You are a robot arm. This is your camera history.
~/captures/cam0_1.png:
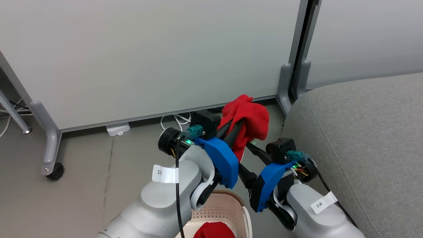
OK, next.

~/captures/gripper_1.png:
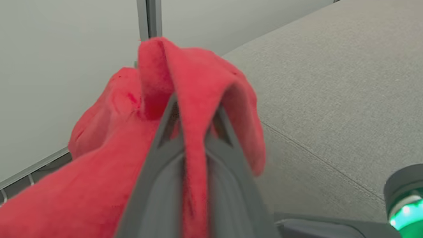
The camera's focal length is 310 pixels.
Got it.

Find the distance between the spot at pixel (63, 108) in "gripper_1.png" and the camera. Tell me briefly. The depth is 698 mm.
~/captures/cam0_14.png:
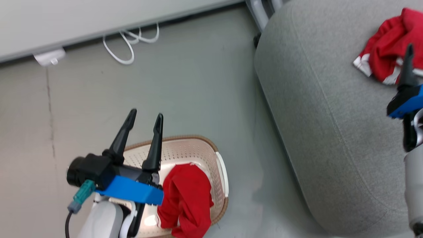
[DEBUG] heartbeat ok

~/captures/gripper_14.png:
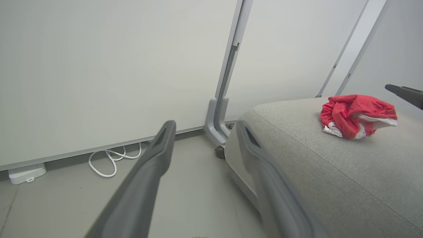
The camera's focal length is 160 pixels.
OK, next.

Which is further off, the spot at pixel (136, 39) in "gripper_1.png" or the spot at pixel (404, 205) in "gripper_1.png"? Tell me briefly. It would be the spot at pixel (136, 39) in "gripper_1.png".
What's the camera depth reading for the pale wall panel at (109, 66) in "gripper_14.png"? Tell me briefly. 469 mm, roughly.
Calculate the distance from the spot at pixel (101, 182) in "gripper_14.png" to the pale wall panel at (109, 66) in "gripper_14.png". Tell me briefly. 392 mm
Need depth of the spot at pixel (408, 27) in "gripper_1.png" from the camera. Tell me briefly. Close to 658 mm.
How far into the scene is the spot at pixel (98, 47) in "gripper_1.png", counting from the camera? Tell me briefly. It's about 680 mm away.
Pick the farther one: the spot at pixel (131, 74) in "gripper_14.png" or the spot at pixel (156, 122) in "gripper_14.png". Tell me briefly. The spot at pixel (156, 122) in "gripper_14.png", I'd say.
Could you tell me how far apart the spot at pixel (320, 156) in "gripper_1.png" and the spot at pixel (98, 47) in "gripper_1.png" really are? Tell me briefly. 519 mm
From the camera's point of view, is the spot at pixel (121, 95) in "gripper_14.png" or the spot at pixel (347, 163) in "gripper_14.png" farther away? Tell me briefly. The spot at pixel (121, 95) in "gripper_14.png", by depth.
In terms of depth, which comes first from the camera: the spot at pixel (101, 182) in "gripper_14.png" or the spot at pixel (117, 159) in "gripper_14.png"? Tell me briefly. the spot at pixel (101, 182) in "gripper_14.png"
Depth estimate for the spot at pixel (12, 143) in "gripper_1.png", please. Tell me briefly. About 649 mm from the camera.
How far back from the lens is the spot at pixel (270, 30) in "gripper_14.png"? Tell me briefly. The spot at pixel (270, 30) in "gripper_14.png" sits about 731 mm away.
